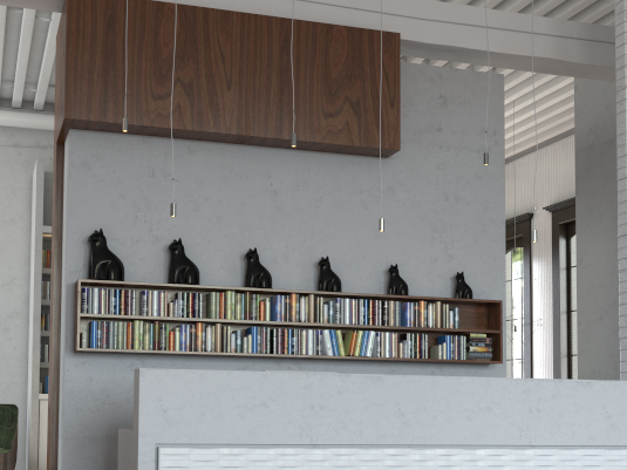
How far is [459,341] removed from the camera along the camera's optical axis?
26.5ft

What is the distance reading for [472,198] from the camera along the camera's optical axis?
8520 millimetres

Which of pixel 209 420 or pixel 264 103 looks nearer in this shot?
pixel 209 420

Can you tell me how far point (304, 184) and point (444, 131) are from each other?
131 cm

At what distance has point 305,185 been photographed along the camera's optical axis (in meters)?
8.08

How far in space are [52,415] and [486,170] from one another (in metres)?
4.02

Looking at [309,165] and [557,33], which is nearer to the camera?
[309,165]

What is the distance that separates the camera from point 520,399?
6445mm

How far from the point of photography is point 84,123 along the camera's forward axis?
743 centimetres

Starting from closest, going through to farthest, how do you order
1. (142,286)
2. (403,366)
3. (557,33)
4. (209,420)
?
1. (209,420)
2. (142,286)
3. (403,366)
4. (557,33)

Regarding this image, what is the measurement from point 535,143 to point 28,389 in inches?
294

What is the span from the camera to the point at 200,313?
753 cm

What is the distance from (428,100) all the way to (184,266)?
2513 millimetres

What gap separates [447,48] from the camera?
8.64 meters

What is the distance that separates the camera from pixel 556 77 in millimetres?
11753

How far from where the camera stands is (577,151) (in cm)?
1057

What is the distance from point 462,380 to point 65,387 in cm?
286

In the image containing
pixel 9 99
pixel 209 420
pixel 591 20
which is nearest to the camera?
pixel 209 420

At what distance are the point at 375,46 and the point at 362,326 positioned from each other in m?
2.18

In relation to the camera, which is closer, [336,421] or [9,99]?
[336,421]

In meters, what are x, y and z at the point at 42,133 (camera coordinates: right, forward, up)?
(-3.36, 12.92, 1.26)

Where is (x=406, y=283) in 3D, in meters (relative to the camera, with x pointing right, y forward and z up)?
(0.72, 8.11, -0.38)

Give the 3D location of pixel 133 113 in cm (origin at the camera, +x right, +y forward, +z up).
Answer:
(-129, 745, 87)
